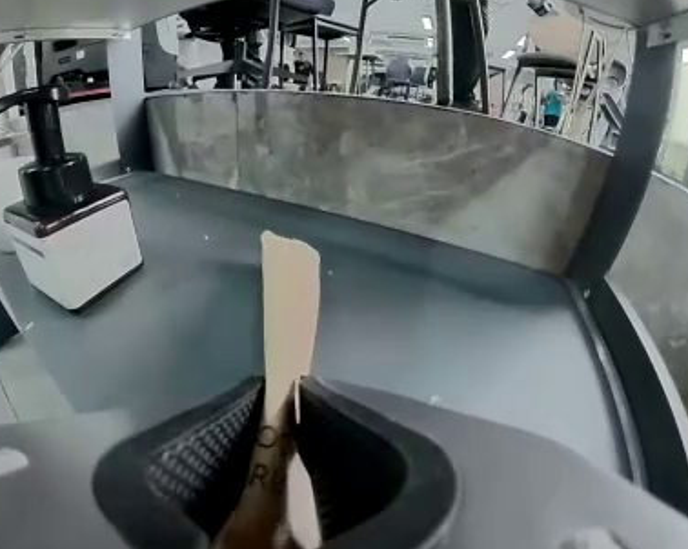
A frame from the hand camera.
Query: Going by depth from the camera, is the dispenser at pixel (70,229) the nearer one relative to pixel (88,120)? Answer yes or no.
Result: yes
Query: Going by depth from the camera, is pixel (128,175) the nearer one relative to pixel (91,286)? Answer yes or no.
Result: no
Query: Going by depth from the camera, is pixel (437,313) the nearer one relative to pixel (77,75)? Answer yes or no.
Result: yes
Query: Going by depth from the camera, is pixel (135,364) the nearer one relative to pixel (357,320)? Answer yes or no.
Result: yes
